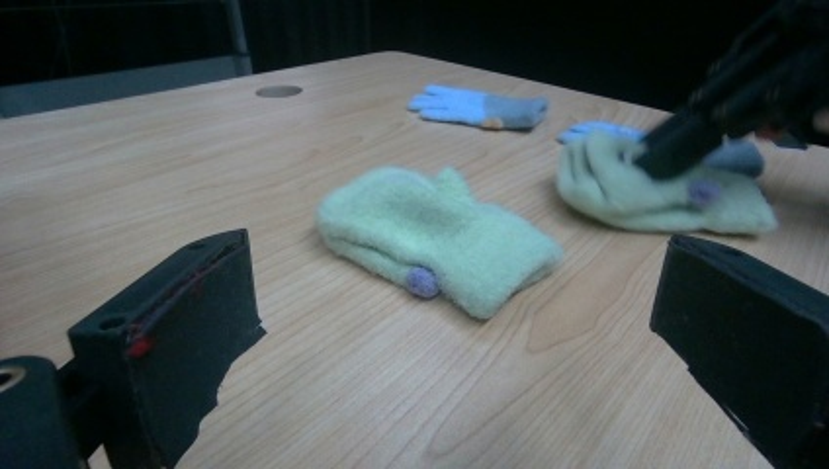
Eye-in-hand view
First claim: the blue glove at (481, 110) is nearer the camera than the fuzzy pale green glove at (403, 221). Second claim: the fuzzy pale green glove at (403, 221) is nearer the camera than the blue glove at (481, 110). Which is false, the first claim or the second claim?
the first claim

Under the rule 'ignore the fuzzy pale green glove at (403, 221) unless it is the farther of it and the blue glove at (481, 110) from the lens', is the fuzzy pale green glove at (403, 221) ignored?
yes

